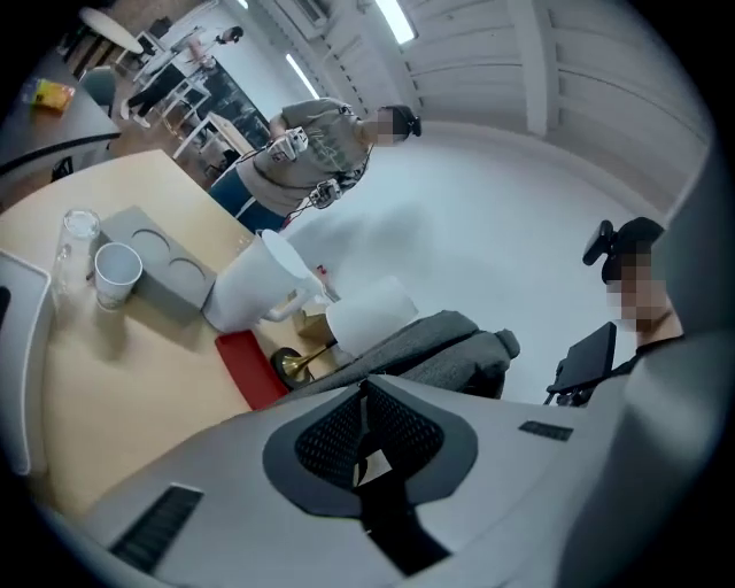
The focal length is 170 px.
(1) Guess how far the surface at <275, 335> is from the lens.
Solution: Approximately 0.497 m
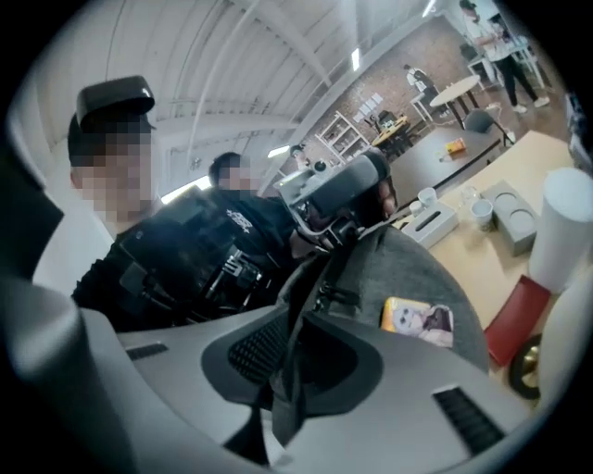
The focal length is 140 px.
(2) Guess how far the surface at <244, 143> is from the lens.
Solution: Approximately 2.733 m
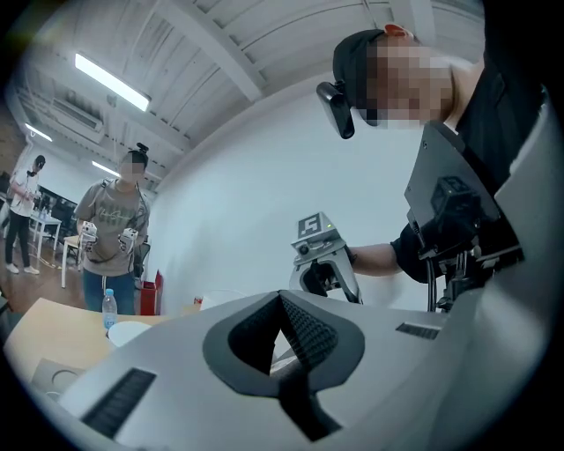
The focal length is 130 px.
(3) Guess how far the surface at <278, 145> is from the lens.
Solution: Approximately 0.899 m
